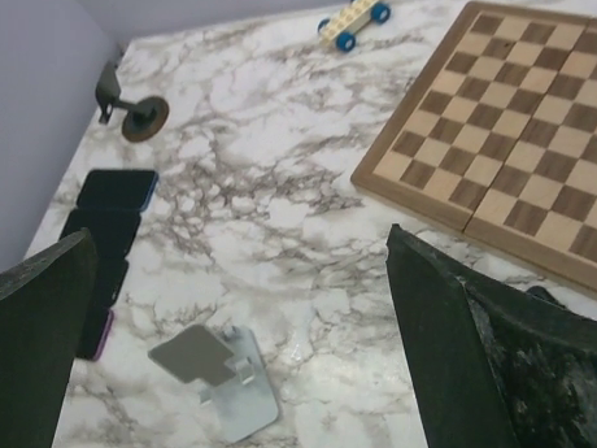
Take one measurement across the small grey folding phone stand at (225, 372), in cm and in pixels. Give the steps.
Physical size ≈ 8.1 cm
Edge pixels: (200, 396), (256, 344)
Apparent size = √((256 − 200)² + (396 − 344)²) = 76 px
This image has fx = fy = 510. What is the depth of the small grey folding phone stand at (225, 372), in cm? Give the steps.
Distance = focal length × physical size ÷ apparent size = 510 × 8.1 ÷ 76 = 54.4 cm
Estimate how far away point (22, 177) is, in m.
0.869
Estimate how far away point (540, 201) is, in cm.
48.2
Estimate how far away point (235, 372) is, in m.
0.517
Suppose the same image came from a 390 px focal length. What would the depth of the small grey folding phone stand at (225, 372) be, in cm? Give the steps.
Distance = focal length × physical size ÷ apparent size = 390 × 8.1 ÷ 76 = 41.6 cm
